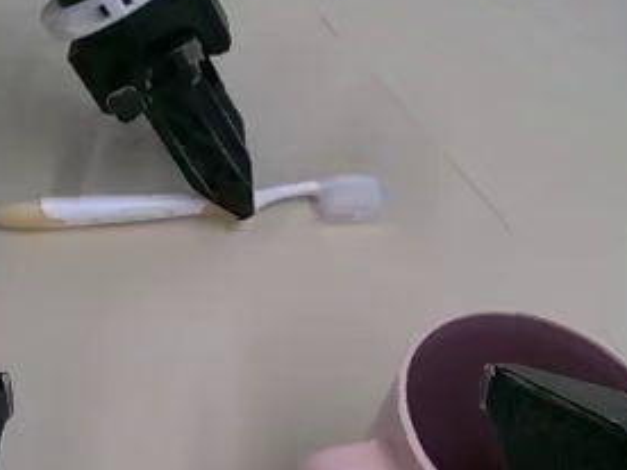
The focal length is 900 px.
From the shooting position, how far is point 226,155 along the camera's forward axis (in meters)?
0.394

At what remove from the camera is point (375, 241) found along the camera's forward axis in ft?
1.480

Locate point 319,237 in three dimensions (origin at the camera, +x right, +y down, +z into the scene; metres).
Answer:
(0.001, 0.002, 0.441)

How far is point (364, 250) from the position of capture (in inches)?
17.47

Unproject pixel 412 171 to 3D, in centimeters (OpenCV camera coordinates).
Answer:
(5.1, -3.3, 50.0)

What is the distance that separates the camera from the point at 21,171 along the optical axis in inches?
16.16

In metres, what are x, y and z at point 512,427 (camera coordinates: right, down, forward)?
(0.021, 0.021, 0.099)

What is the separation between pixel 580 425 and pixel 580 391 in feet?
0.038

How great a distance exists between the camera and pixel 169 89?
1.231ft

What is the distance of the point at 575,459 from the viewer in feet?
0.269

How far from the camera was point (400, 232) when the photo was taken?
0.461 metres

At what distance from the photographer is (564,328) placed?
0.862 ft

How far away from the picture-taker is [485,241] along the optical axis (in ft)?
1.558
